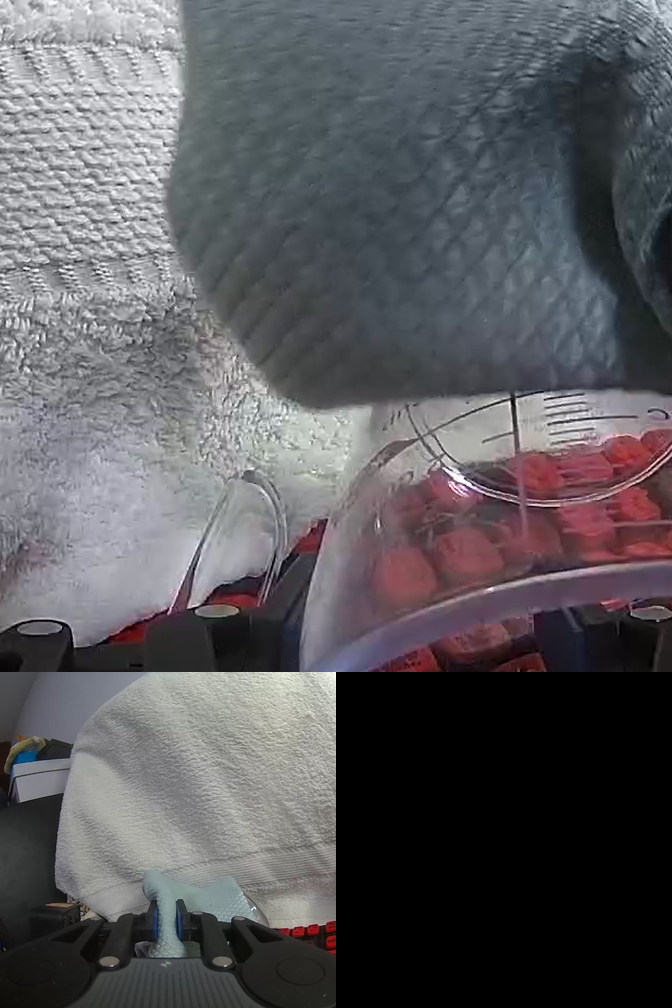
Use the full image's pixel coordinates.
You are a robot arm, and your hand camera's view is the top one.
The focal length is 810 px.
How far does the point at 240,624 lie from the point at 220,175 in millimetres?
58

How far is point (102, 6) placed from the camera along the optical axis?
5.84 inches

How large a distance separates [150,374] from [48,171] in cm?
6.1

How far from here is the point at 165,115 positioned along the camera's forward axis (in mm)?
169

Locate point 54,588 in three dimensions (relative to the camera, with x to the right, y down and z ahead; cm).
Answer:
(-6.7, 5.7, 17.1)

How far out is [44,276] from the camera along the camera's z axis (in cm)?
16.3

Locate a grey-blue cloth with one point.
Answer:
(440, 199)

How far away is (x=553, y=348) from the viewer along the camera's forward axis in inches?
2.89

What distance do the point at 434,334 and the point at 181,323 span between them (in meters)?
0.13

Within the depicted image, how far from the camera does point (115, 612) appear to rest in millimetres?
182

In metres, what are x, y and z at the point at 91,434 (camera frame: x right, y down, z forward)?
(-0.060, 0.023, 0.187)

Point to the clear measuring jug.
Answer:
(528, 547)

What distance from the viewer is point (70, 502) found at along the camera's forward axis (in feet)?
0.59

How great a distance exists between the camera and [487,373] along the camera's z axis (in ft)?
0.24

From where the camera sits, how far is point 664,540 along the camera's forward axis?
0.08m

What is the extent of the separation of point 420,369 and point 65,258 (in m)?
0.12
